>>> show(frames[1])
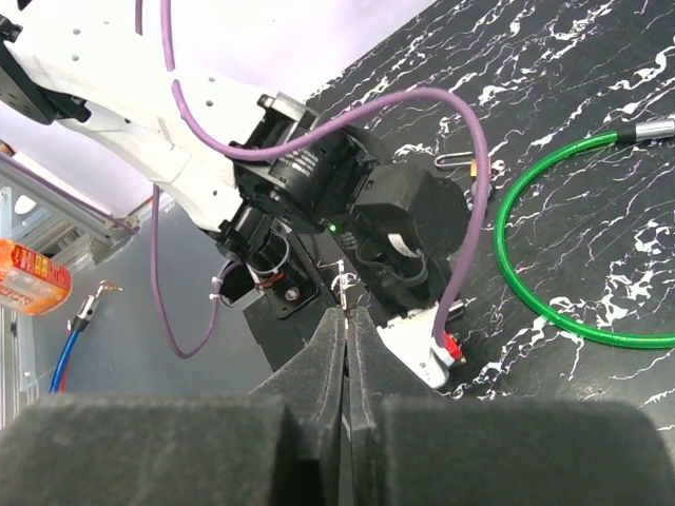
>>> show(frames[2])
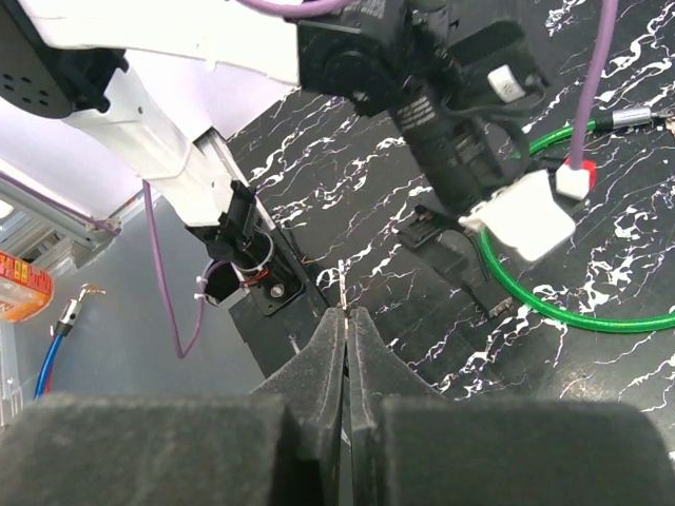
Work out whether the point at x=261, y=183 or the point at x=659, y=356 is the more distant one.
The point at x=261, y=183.
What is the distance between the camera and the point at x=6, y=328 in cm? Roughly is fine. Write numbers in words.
Eighty-four centimetres.
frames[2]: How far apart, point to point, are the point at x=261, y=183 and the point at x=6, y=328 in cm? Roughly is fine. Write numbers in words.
Fifty-four centimetres.
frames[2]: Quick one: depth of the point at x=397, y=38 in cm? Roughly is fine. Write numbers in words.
Twenty-eight centimetres.
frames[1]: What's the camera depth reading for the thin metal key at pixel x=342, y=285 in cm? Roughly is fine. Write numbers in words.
Sixty-one centimetres.
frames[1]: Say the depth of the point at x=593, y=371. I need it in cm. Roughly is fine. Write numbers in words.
Forty-five centimetres.
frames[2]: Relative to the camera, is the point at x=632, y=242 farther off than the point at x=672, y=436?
Yes.
